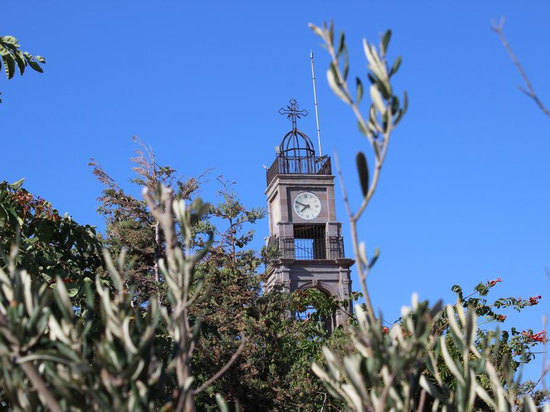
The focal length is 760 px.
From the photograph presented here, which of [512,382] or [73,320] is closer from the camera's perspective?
[73,320]

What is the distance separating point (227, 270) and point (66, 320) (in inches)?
566

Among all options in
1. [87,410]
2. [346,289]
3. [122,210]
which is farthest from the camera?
[346,289]

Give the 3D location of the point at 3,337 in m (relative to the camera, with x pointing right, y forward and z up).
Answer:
(-0.94, 2.65, -0.46)

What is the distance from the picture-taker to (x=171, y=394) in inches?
111

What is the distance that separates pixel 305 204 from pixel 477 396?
24.7 m

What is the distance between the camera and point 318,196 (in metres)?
34.8

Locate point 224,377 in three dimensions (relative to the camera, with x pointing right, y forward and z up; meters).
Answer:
(-0.98, 14.69, -3.30)

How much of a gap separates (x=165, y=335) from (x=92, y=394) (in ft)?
13.6

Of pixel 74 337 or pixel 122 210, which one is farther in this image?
pixel 122 210

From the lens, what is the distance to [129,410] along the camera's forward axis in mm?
2443

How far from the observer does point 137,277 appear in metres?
18.7

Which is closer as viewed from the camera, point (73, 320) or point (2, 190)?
point (73, 320)

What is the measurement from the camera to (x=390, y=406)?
2703 mm

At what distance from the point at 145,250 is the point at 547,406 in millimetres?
21710

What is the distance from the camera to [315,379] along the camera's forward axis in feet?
46.4

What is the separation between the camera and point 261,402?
48.3 ft

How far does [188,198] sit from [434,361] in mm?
15463

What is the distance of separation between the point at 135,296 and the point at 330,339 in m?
5.37

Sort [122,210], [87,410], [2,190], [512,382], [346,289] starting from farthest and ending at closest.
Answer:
[346,289] > [122,210] > [2,190] > [512,382] > [87,410]

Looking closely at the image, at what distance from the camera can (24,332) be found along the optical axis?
259cm

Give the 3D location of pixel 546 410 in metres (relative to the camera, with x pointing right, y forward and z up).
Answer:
(0.99, 2.80, -0.75)

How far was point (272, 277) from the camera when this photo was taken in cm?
3297
